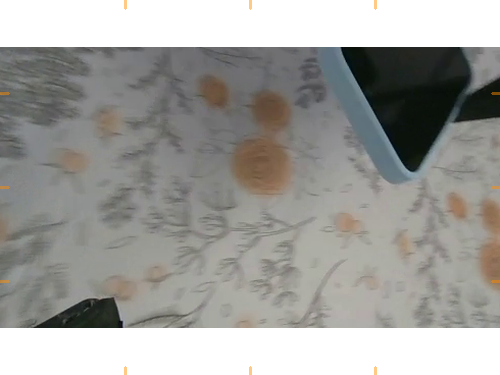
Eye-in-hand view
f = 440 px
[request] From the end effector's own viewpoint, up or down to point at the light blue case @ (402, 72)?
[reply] The gripper should go up.
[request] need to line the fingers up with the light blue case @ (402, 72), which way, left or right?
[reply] I'm going with right.
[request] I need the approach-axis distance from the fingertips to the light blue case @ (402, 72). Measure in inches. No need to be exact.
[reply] Close to 6 inches.
